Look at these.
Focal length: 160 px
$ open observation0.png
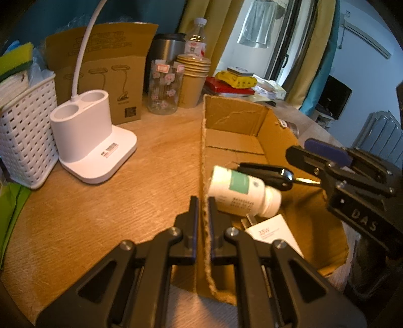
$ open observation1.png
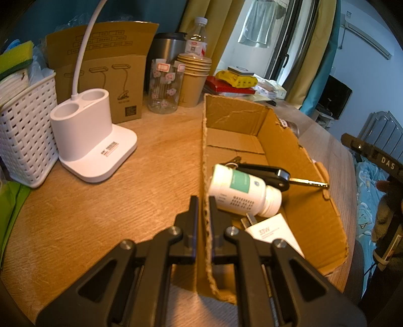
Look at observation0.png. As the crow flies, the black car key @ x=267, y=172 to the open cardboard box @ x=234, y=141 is twelve centimetres.
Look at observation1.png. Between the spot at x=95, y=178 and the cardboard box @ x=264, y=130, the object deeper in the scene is the cardboard box @ x=264, y=130.
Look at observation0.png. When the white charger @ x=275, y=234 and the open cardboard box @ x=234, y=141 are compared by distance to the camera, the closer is the white charger.
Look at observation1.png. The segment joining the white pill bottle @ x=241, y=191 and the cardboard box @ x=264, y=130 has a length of seventeen centimetres.
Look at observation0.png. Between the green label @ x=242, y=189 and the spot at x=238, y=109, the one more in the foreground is the green label @ x=242, y=189.
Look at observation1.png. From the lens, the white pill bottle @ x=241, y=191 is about thirteen centimetres away.
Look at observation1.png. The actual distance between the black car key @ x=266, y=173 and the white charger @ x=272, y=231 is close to six centimetres.
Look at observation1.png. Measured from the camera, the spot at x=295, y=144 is eighteen centimetres away.
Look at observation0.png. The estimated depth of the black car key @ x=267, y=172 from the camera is fifteen centimetres.
